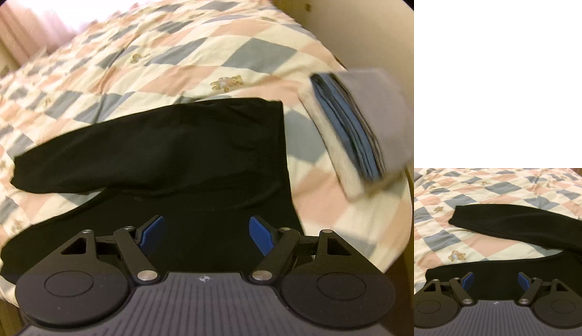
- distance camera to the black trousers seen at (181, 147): 35 centimetres
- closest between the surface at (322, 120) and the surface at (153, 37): The surface at (322, 120)
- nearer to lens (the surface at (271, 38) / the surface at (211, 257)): The surface at (211, 257)
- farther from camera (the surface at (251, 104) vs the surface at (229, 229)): The surface at (251, 104)
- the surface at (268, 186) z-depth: 31 centimetres
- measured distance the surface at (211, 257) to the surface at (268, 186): 15 centimetres
